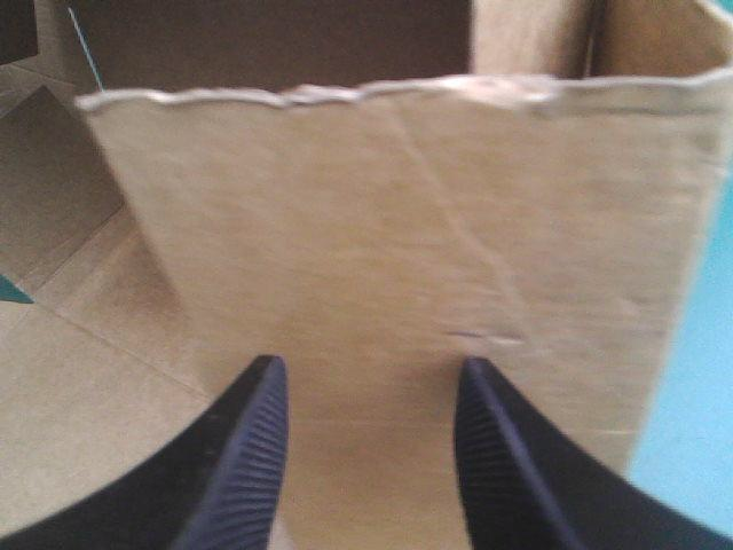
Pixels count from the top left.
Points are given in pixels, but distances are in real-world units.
[request] how far is it the spot at (624,356) to the spot at (412,261)
[reply] Best guess: 1.9 inches.
[request] Would you say the spot at (467,517) lies more than 3.1 inches from where the camera is?
[reply] yes
[request] Say the depth of the spot at (64,386).
[reply] Its depth is about 11.9 inches.
[request] Report the point-to-point distance between the spot at (367,266) and the spot at (560,369).
[reply] approx 1.9 inches
[request] Okay, the spot at (192,399) versus the spot at (412,261): which one's closer to the camera?
[reply] The spot at (412,261) is closer to the camera.
[request] Is distance camera to the spot at (560,369) smaller than 6 inches?
[reply] yes
[request] How far is the spot at (624,356) from me, looking through this camera?
[reply] 4.6 inches, roughly.
[request] What's the distance to the spot at (367,266) from the camera position?
[reply] About 4.4 inches from the camera.
